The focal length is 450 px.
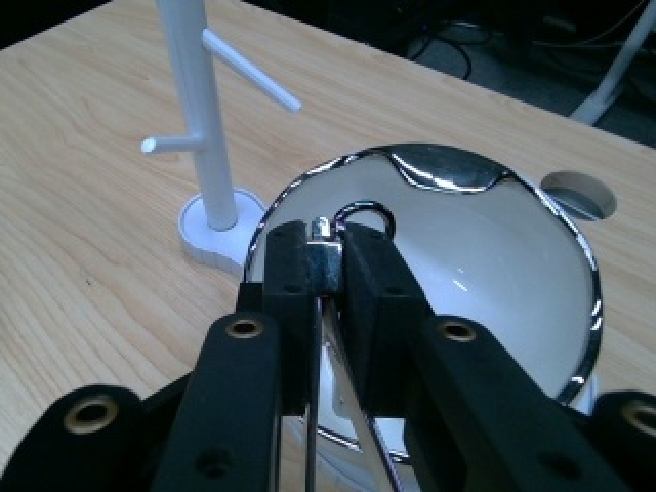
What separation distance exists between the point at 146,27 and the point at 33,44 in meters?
0.123

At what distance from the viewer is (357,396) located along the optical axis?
87 mm

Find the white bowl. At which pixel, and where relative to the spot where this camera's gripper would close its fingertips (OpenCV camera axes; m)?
(513, 255), offset (0.082, -0.002, 0.090)

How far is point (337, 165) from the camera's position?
187mm

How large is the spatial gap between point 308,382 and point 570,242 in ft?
0.424

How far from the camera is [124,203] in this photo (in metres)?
0.314

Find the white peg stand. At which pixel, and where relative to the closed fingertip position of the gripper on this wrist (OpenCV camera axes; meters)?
[195, 124], offset (-0.066, -0.069, 0.109)

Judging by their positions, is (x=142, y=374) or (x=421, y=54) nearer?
(x=142, y=374)

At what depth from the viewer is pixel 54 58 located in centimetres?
43.9

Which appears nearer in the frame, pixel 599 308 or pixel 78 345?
pixel 599 308

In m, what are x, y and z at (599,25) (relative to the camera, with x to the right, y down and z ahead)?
(0.975, -0.797, 1.691)

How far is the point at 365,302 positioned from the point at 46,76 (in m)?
0.476

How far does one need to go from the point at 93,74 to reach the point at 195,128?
0.922ft

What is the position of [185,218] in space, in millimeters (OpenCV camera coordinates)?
(-95, -18, 289)

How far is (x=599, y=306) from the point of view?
0.532ft

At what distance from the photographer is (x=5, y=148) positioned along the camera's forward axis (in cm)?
35.1

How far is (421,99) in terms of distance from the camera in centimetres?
40.1

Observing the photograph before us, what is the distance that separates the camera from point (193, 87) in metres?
0.207

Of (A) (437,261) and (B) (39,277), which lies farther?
(B) (39,277)

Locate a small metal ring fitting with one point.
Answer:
(326, 247)
